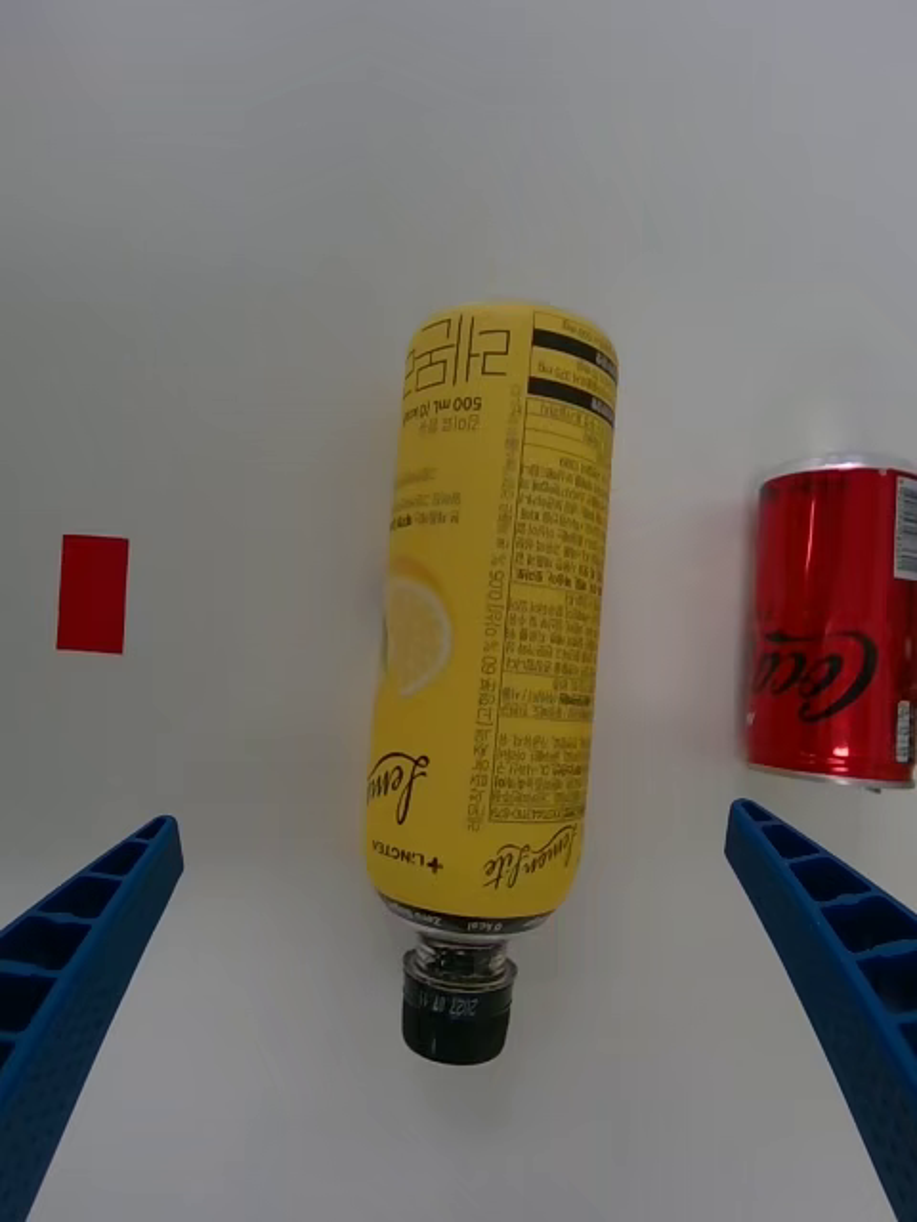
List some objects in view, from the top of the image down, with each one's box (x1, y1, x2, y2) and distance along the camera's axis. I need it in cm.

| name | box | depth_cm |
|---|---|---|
| yellow bottle | [367, 302, 617, 1064] | 18.7 |
| red soda can | [747, 456, 917, 789] | 23.0 |
| red rectangle | [57, 535, 130, 655] | 22.9 |

